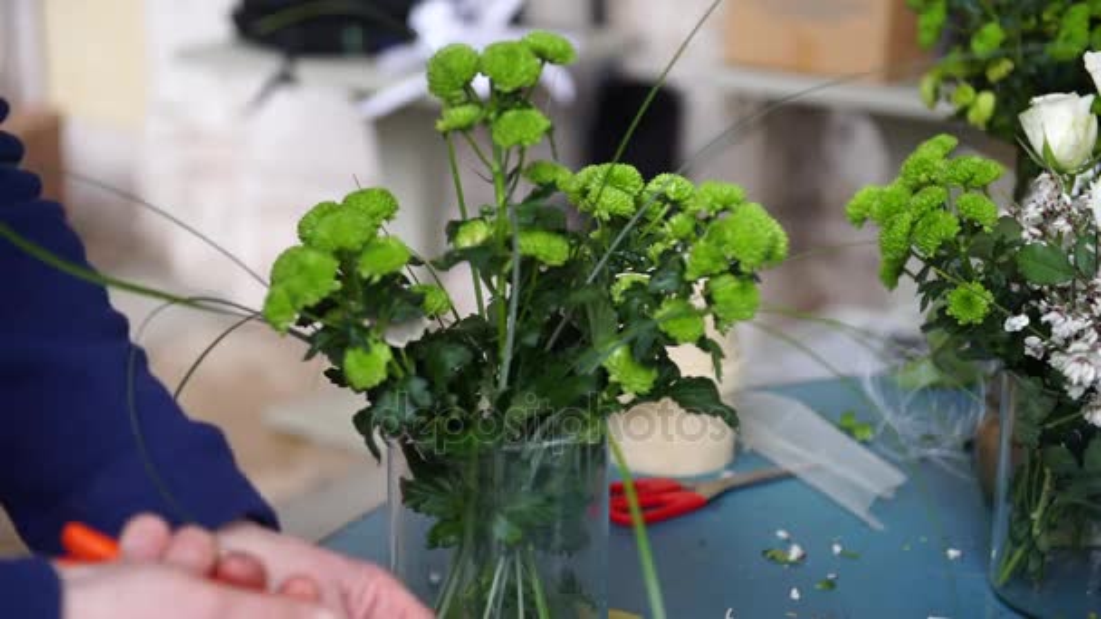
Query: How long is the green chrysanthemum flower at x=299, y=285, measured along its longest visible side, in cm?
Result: Approximately 4cm.
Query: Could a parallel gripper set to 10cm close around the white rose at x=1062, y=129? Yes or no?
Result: Yes.
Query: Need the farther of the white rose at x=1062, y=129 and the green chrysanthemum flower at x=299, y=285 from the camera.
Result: That's the white rose.
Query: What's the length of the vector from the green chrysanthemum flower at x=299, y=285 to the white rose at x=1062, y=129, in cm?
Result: It comes to 48cm.
